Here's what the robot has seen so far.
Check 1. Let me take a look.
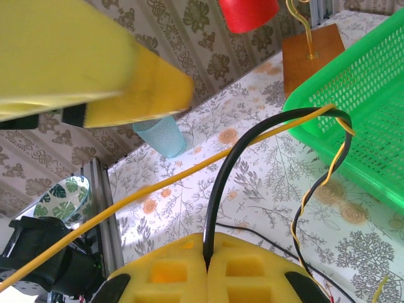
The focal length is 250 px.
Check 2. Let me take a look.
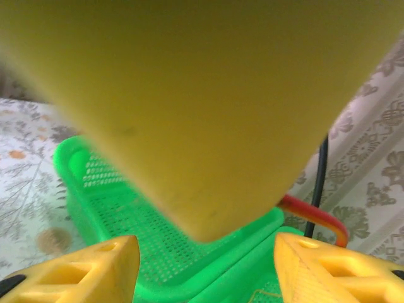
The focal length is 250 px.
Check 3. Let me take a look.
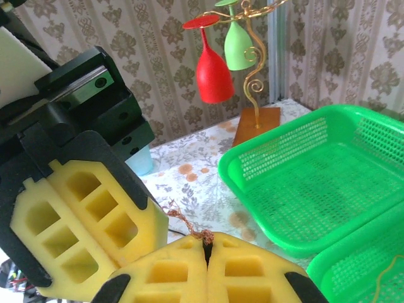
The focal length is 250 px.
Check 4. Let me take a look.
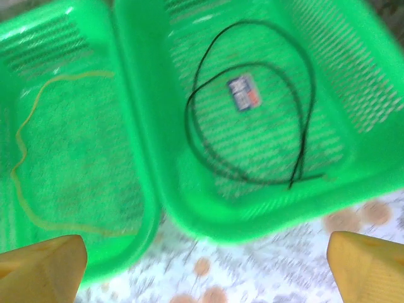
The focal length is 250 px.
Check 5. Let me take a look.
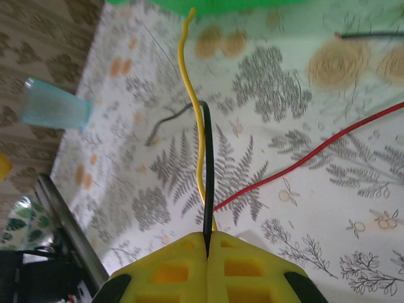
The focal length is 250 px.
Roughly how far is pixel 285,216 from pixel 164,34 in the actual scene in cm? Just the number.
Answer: 28.6
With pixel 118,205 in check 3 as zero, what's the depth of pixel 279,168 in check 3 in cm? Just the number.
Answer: 48.5
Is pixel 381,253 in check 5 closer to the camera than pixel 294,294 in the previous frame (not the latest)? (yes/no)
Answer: Yes.
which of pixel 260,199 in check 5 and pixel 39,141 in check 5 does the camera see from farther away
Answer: pixel 39,141 in check 5
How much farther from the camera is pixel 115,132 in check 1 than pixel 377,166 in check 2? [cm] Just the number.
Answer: 21.0
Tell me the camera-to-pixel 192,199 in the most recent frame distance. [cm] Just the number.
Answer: 25.0
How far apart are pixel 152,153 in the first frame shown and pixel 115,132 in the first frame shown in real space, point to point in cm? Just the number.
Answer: 14.8
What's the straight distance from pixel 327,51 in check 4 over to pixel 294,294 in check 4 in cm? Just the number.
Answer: 29.9
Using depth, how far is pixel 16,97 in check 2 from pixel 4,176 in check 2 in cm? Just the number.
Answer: 32.0
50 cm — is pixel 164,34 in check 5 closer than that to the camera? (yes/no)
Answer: Yes.
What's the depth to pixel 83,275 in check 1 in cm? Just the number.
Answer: 37.1
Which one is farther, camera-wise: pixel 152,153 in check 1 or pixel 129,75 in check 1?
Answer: pixel 152,153 in check 1
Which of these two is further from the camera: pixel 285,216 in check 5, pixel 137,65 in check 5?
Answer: pixel 137,65 in check 5
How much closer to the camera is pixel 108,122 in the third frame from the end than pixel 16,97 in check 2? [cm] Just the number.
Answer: 44.7
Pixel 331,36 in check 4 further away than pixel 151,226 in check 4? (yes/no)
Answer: Yes.
